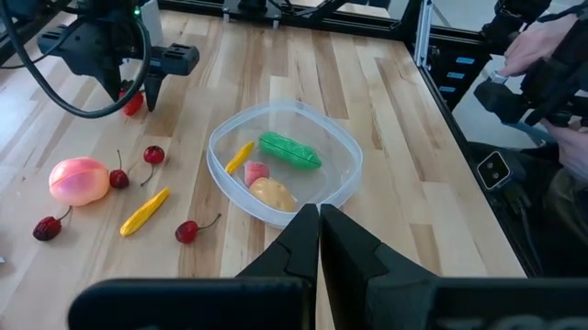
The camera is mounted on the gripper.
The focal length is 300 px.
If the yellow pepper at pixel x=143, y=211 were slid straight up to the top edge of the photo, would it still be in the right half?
no
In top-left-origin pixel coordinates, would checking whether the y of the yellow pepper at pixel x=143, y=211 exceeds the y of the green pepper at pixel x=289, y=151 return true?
yes
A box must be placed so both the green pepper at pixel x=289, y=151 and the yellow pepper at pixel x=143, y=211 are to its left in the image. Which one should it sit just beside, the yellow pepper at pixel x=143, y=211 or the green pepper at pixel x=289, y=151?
the green pepper
